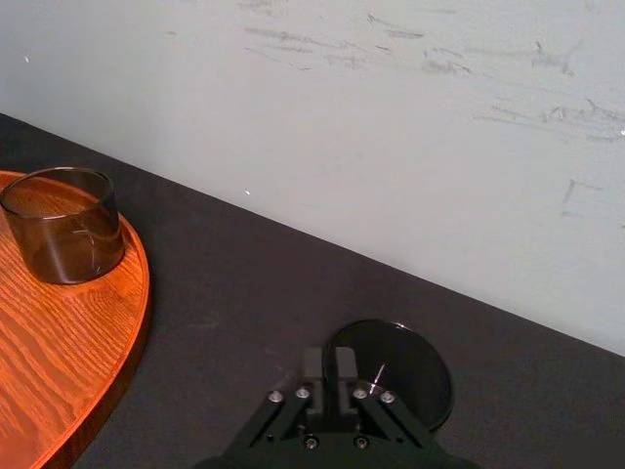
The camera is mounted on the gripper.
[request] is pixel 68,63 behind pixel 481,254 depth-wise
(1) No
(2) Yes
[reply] 2
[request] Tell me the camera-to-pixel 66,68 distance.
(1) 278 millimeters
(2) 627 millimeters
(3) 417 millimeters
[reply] 3
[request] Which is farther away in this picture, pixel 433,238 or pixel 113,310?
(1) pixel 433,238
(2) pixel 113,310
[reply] 1
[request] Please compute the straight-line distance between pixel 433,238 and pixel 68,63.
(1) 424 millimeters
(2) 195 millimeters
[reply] 1
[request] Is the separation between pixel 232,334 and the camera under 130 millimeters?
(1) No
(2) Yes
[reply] 1
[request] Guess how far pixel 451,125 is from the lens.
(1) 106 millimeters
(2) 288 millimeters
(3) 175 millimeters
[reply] 2
